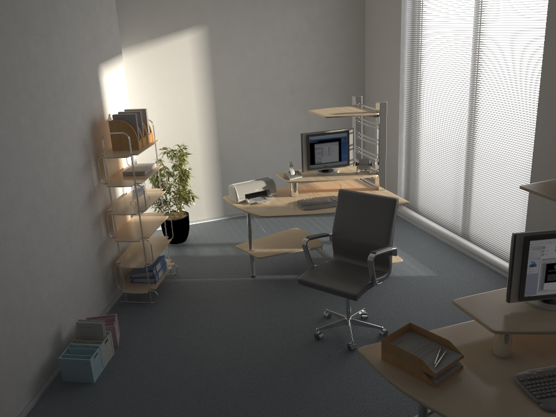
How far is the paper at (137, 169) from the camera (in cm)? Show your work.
Opposite edges: (123, 170), (153, 168)
Real size ~ 27.7 cm
Size in the image = sqrt((153 - 123)**2 + (170 - 168)**2) = 30 px
Focal length ~ 550 px
Distance = focal length * real size / size in the image = 550 * 27.7 / 30 = 507.8 cm
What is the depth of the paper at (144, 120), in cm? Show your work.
Opposite edges: (129, 109), (150, 133)
Real size ~ 29.1 cm
Size in the image = sqrt((150 - 129)**2 + (133 - 109)**2) = 32 px
Distance = focal length * real size / size in the image = 550 * 29.1 / 32 = 500.2 cm
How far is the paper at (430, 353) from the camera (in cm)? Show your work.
Opposite edges: (396, 338), (451, 365)
Real size ~ 29.7 cm
Size in the image = sqrt((451 - 396)**2 + (365 - 338)**2) = 61 px
Distance = focal length * real size / size in the image = 550 * 29.7 / 61 = 267.8 cm
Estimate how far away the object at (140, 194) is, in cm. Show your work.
Opposite edges: (135, 185), (135, 205)
Real size ~ 17.7 cm
Size in the image = 205 - 185 = 20 px
Distance = focal length * real size / size in the image = 550 * 17.7 / 20 = 486.8 cm
